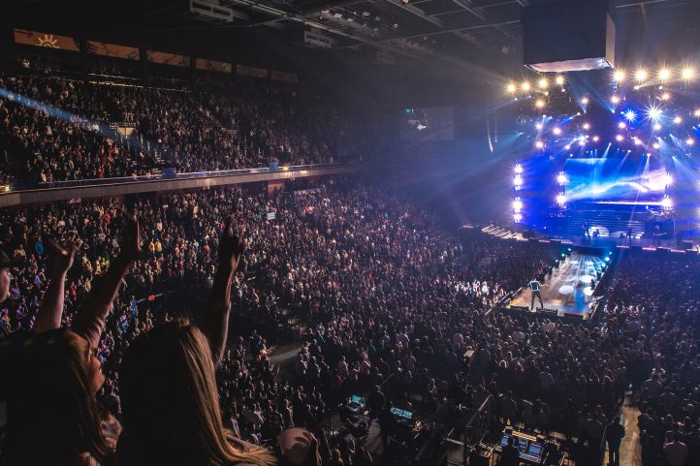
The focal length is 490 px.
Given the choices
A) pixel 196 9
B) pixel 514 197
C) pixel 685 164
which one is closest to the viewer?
pixel 196 9

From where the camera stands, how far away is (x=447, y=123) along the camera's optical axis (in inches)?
1412

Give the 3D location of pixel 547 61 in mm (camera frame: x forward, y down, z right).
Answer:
(12287, -4388, 5028)

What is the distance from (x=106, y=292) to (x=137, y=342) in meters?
0.86

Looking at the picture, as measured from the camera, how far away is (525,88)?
22.9 meters

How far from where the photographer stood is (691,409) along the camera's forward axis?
949 centimetres

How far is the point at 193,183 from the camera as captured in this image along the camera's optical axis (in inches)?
848

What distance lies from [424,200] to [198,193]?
706 inches

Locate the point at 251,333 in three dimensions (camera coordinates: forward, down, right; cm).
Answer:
(1555, 315, -310)

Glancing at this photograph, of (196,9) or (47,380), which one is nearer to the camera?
(47,380)

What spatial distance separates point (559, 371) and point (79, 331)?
37.9 feet

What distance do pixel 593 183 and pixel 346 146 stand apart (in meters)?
15.4

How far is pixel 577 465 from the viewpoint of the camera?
31.1ft

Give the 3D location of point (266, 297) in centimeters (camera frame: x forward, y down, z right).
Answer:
(1689, 221, -288)

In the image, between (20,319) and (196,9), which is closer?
(20,319)

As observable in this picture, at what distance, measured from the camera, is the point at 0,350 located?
5.18 feet

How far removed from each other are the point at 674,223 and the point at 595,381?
18813 millimetres

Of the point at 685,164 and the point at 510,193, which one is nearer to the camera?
the point at 685,164

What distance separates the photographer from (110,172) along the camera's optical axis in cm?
1815

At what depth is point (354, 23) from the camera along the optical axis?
19.2 metres

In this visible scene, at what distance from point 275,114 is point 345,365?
67.3 ft

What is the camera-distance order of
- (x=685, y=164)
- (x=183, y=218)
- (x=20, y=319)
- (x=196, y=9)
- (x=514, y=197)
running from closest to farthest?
(x=20, y=319), (x=196, y=9), (x=183, y=218), (x=685, y=164), (x=514, y=197)

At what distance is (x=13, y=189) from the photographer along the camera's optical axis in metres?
14.8
